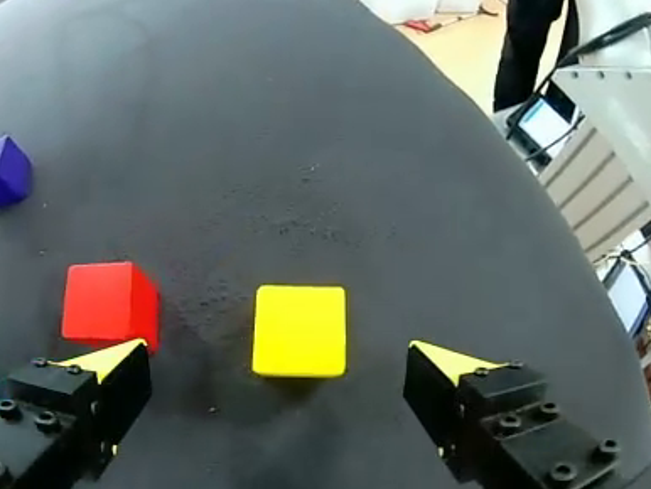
How wide is the loose yellow cube at [297, 333] from the gripper's point of view? Answer: 32 millimeters
Work out how far the loose yellow cube at [297, 333] is from the red cube at [110, 304]. Answer: 70 millimeters
How far does the loose yellow cube at [297, 333] lie from the point of view of this shot? Answer: 116 millimeters
